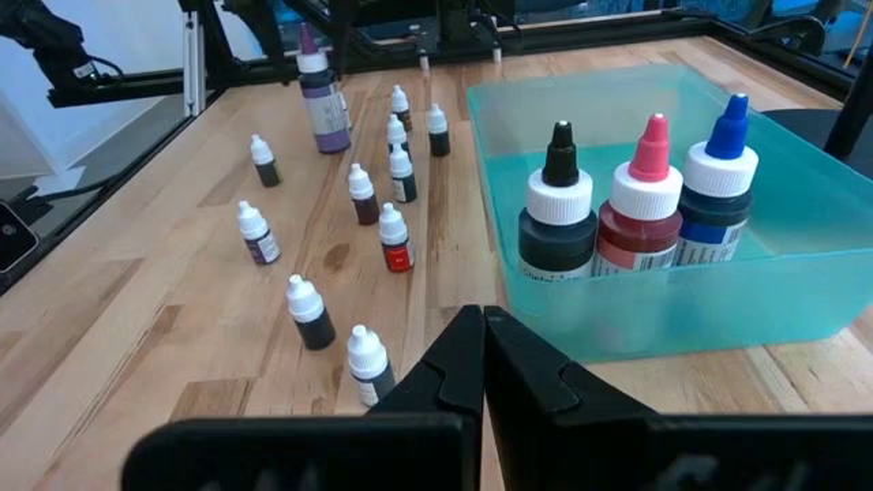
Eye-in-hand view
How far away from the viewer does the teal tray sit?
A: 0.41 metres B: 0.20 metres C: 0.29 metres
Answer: B: 0.20 metres
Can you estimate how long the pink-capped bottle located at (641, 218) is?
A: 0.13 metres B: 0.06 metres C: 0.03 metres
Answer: B: 0.06 metres
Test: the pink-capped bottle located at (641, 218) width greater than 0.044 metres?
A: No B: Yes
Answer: A: No
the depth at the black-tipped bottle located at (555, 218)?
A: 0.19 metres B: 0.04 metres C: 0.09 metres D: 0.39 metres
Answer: A: 0.19 metres
